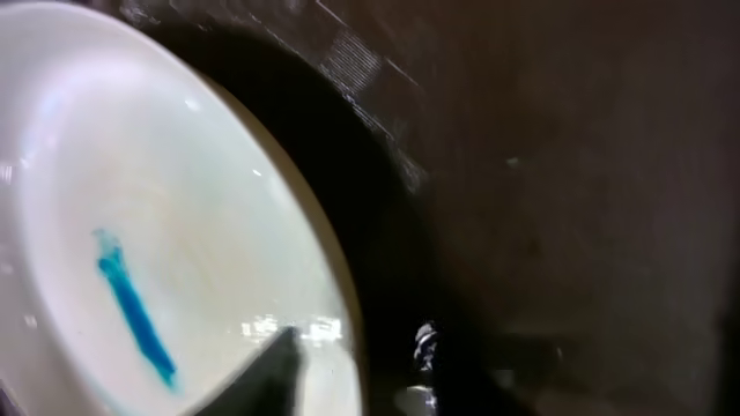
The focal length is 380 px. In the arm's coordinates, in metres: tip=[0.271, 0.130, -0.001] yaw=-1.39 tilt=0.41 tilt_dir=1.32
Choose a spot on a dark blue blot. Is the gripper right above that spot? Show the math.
Dark blue blot: pixel (111, 265)
Spot straight below the gripper: (378, 325)
Gap right in the picture ≈ -0.107 m
Gap up in the picture ≈ 0.001 m
Picture right, in the arm's axes = (cos(yaw), sin(yaw)) = (cos(-1.39), sin(-1.39)) = (0.180, -0.984)
Picture up, in the arm's axes = (-sin(yaw), cos(yaw)) = (0.984, 0.180)
Move = gap right × picture right + gap up × picture up = -0.107 × (0.180, -0.984) + 0.001 × (0.984, 0.180) = (-0.018, 0.105) m
New position = tip + move = (0.271, 0.130) + (-0.018, 0.105) = (0.253, 0.235) m
Distance to move = √((-0.018)² + 0.105²) = 0.107 m
Lined up (within 0.02 m)? 0.107 ≥ 0.02, so no
